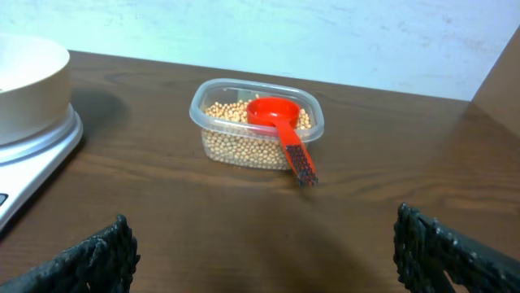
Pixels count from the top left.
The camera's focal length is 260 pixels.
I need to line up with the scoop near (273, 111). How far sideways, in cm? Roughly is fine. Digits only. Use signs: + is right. +2
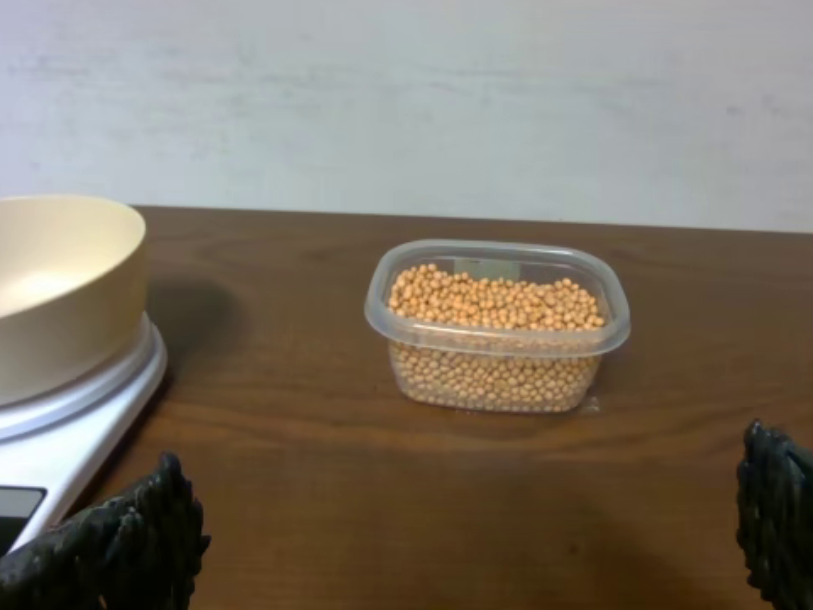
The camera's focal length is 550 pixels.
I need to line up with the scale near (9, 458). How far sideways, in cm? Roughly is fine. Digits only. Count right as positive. -23
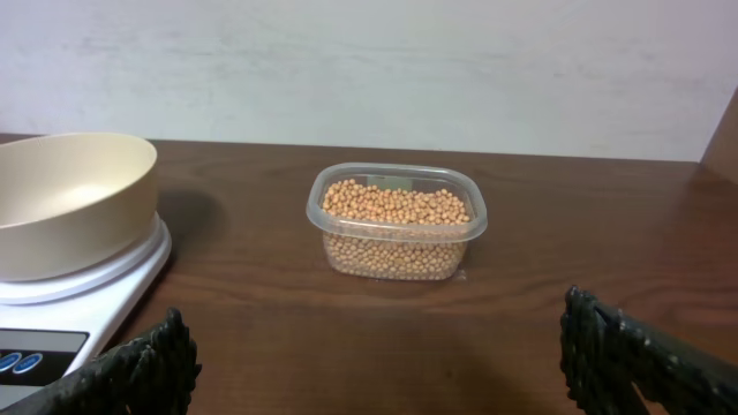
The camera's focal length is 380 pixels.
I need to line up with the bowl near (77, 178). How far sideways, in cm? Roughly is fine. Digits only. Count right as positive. -29
